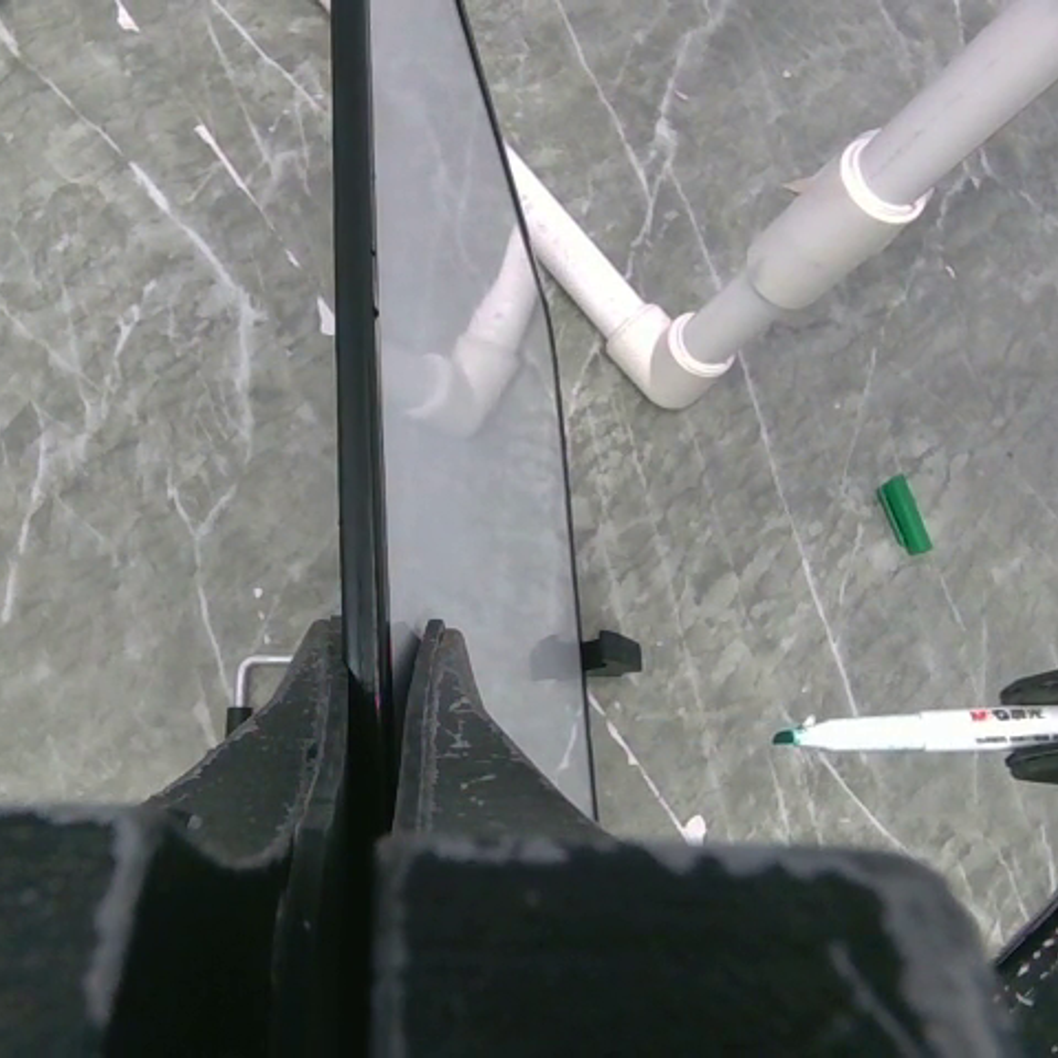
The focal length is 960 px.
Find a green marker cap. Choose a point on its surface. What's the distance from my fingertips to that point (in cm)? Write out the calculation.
Where the fingertips would meet: at (399, 647), depth ≈ 14.9 cm
Green marker cap: at (904, 514), depth ≈ 48.5 cm
Forward = object depth - fingertip depth = 48.5 - 14.9 = 33.6 cm
Right of the fingertips ≈ 24.5 cm
Down from the fingertips ≈ -2.8 cm
Straight-line distance = sqrt(forward^2 + right^2 + down^2) = sqrt(33.6^2 + 24.5^2 + (-2.8)^2) = 41.7 cm
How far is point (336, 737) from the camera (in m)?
0.097
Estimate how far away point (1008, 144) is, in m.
0.594
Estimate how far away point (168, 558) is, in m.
0.408
